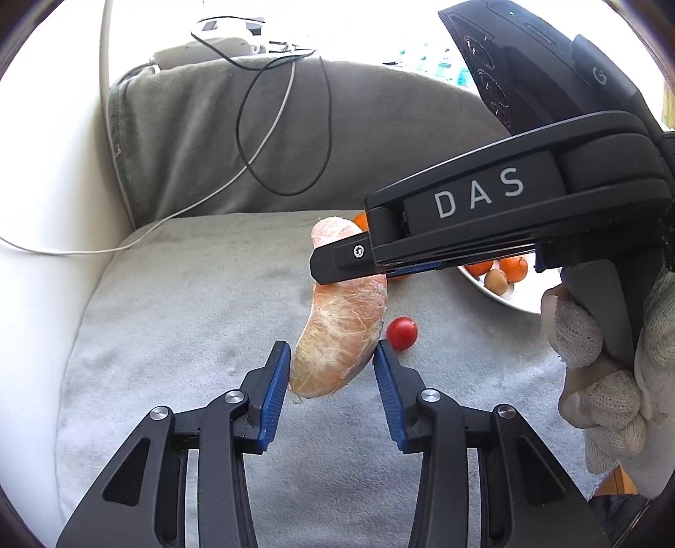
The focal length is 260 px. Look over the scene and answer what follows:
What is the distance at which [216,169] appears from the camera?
266mm

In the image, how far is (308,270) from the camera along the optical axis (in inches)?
9.42

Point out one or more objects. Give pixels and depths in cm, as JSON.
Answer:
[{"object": "grey cushion", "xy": [169, 316], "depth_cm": 18.4}]

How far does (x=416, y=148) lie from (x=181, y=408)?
1.219 ft

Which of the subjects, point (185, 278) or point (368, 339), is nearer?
point (368, 339)

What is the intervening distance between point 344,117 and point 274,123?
7.9cm

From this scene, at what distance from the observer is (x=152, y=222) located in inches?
11.19

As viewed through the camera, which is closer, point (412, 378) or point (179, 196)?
point (412, 378)

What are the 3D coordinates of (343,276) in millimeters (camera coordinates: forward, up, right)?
(115, 2, 5)

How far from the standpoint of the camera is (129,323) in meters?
0.17

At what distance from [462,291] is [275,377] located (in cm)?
21.1

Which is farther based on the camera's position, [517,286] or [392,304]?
[517,286]

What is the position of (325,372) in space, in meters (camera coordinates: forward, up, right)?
(0.111, -0.041, -0.004)

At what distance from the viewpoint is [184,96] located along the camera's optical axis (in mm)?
191

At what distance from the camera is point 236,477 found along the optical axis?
0.05 m

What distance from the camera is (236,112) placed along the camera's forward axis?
22.2 cm

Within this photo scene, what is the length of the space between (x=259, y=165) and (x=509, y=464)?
0.33 metres

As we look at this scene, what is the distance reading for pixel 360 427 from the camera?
14.4 centimetres
